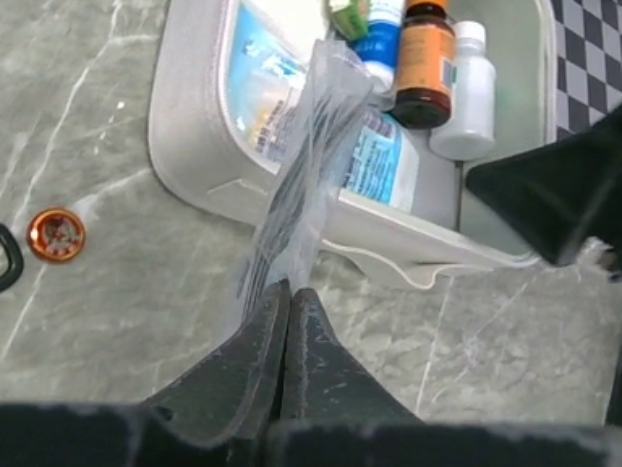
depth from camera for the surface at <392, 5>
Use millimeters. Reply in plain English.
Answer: Relative to the camera, the surface at <392, 5> sits at a depth of 424 millimeters.
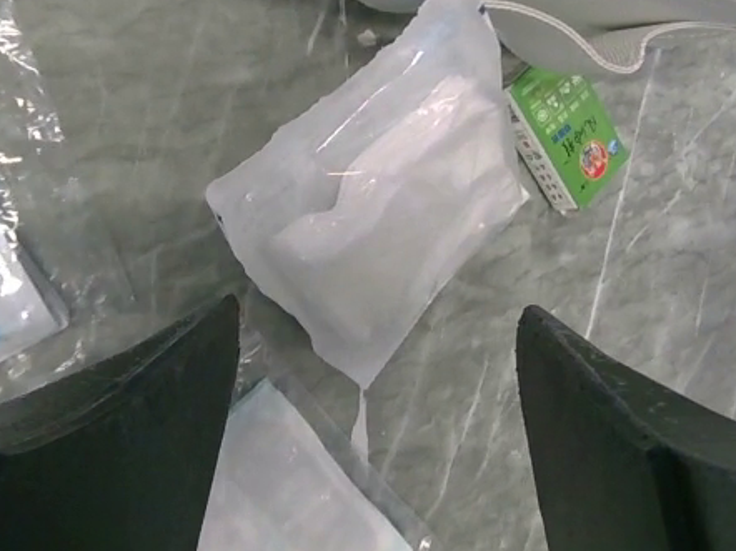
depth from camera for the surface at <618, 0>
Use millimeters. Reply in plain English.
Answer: Relative to the camera, the surface at <618, 0> sits at a depth of 186 millimeters.
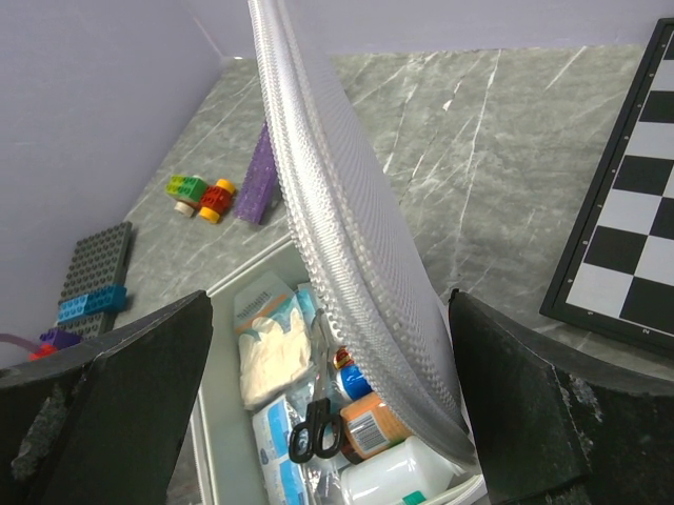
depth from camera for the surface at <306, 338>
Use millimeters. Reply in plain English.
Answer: Relative to the camera, the surface at <306, 338> sits at a depth of 399 millimeters.
